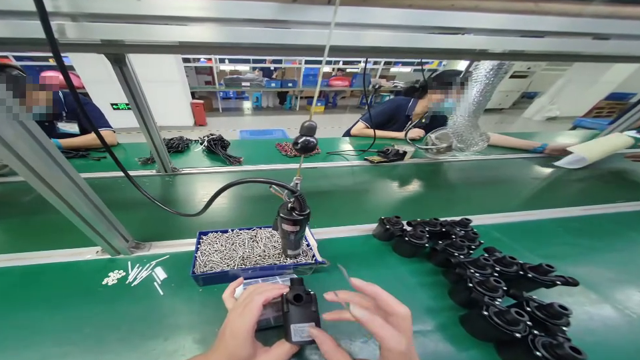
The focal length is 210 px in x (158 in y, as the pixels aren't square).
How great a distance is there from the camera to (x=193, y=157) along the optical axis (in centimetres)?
94.9

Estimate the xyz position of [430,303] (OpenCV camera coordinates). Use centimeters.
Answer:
(19.0, 29.2, 41.1)

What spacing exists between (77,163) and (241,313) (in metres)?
1.13

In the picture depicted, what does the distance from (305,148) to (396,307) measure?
21.5 centimetres

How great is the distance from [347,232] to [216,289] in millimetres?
341

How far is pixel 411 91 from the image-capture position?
1.43 m

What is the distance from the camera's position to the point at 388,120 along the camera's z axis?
139.2cm

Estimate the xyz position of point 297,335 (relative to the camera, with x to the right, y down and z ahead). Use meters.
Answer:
(-0.024, 0.238, 0.224)

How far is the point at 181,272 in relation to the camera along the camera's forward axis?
33.9 centimetres

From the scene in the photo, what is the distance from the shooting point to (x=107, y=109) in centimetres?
297.9

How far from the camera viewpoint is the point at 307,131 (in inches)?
7.09

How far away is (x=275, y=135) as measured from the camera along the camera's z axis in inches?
64.48

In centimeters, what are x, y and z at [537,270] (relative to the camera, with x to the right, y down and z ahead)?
(36.9, 21.3, 46.1)

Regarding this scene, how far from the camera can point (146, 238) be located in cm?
67.2

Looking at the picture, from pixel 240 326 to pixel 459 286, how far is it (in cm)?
39.4

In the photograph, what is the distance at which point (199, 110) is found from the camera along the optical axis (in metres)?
3.60
